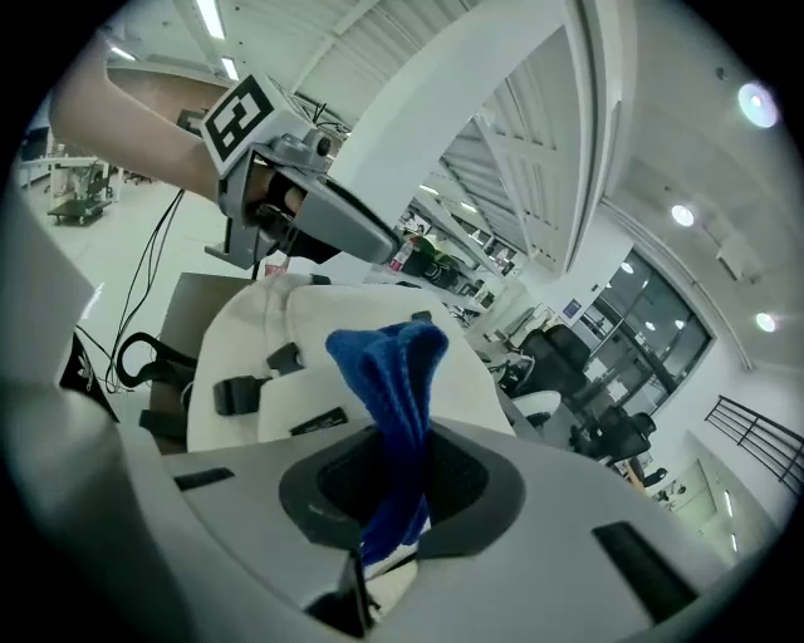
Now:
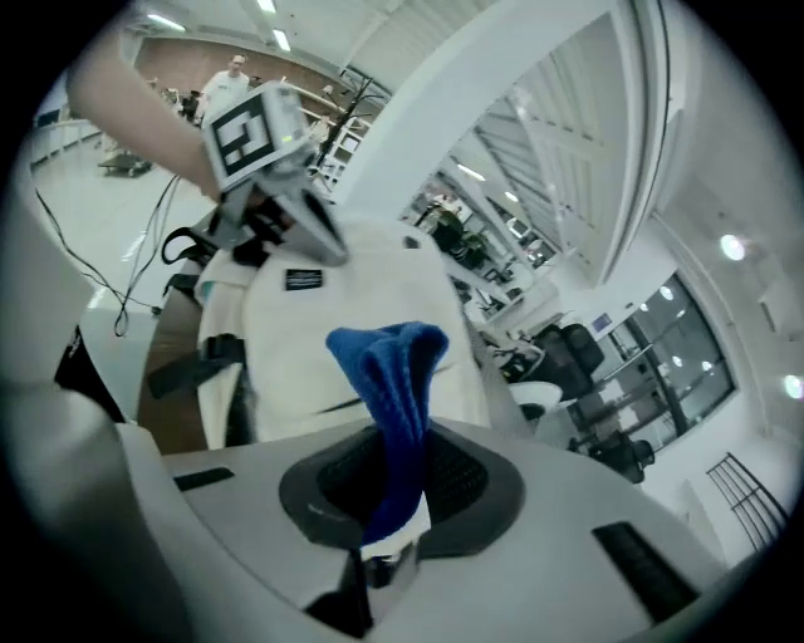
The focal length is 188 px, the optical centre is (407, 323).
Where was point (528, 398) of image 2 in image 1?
[532, 409]
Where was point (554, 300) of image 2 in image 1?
[523, 297]
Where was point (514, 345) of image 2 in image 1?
[505, 359]
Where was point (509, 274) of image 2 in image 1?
[480, 284]
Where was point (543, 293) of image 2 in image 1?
[512, 292]
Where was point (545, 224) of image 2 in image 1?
[509, 232]
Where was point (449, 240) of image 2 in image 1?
[423, 264]
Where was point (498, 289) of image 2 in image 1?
[472, 300]
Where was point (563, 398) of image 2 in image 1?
[560, 397]
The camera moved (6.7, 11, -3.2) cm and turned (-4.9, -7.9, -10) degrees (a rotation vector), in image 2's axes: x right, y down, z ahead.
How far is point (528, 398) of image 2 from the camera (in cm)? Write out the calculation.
Match in image 1: (532, 409)
Lens distortion: too large to triangulate
Depth ≈ 74.9 cm
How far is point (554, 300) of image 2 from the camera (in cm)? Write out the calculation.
Match in image 1: (523, 297)
Lens distortion: too large to triangulate
Depth ≈ 421.1 cm
